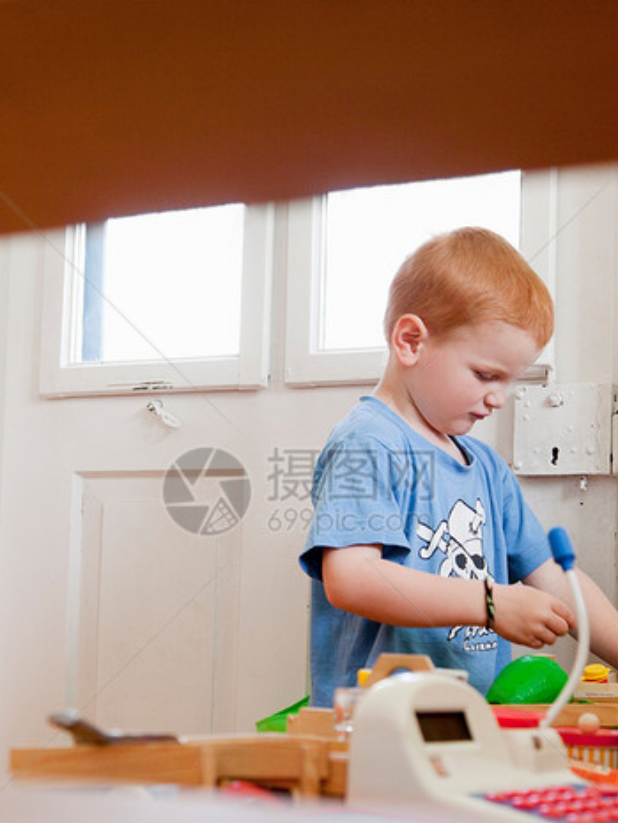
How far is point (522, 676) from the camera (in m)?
0.944
